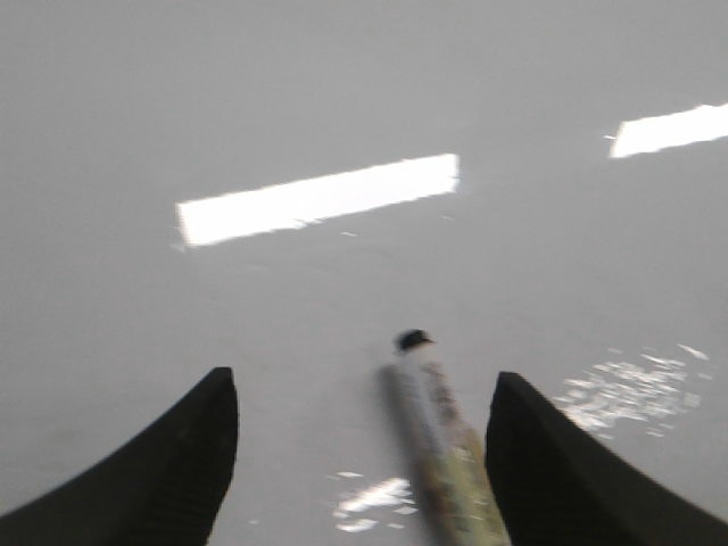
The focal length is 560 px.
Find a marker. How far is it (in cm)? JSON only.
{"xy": [448, 446], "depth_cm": 21.7}
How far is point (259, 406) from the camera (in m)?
0.220
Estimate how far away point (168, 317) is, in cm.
22.2
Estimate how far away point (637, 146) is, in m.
0.336
